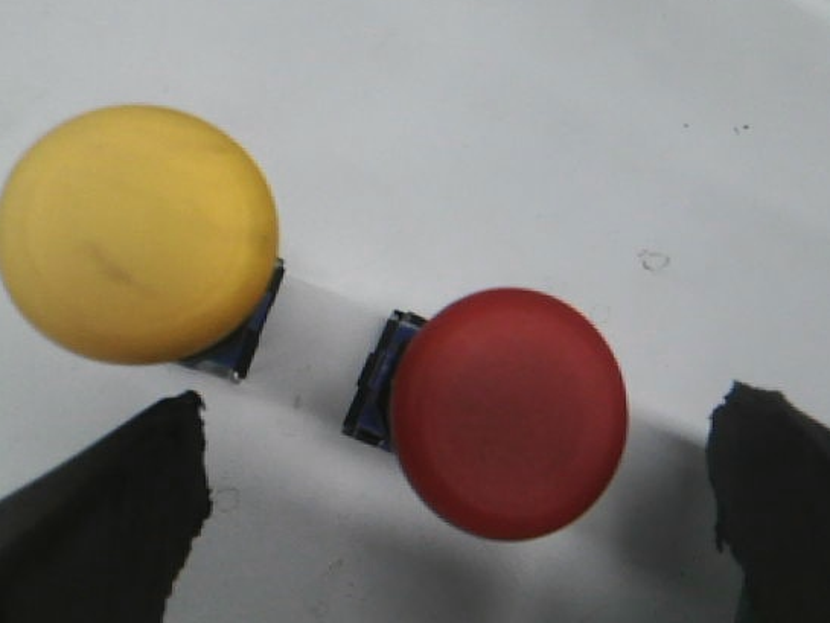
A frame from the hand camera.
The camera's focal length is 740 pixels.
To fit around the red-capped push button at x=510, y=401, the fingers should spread 0.04 m.
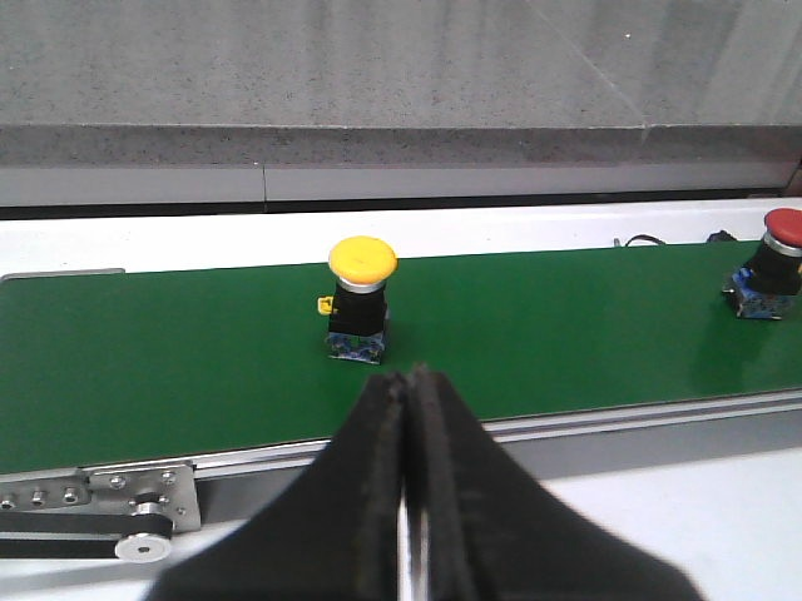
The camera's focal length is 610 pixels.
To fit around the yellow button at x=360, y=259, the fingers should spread 0.04 m.
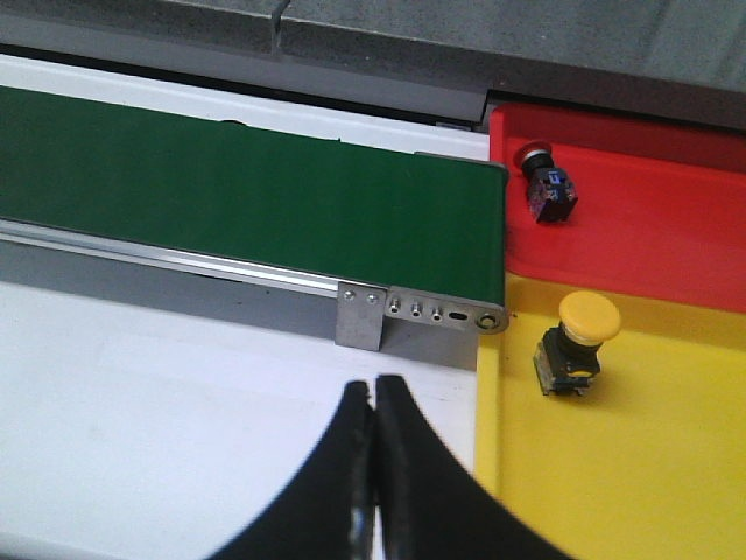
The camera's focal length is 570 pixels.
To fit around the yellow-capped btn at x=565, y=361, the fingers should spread 0.04 m.
